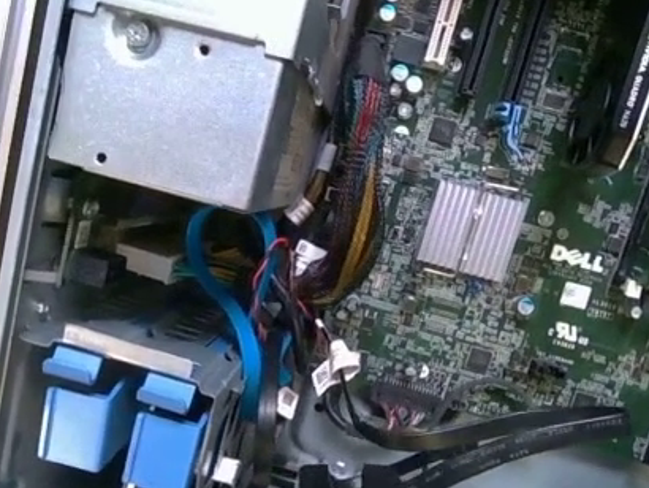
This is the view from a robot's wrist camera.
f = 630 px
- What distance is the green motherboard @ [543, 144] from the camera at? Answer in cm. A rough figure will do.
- 31 centimeters
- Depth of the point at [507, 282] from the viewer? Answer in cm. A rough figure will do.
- 32 centimeters
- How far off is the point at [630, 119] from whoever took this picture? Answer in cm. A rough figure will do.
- 24 centimeters
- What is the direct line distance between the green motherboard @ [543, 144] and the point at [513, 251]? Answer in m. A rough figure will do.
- 0.05 meters
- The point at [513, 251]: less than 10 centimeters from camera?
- no
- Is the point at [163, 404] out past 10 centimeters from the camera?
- yes
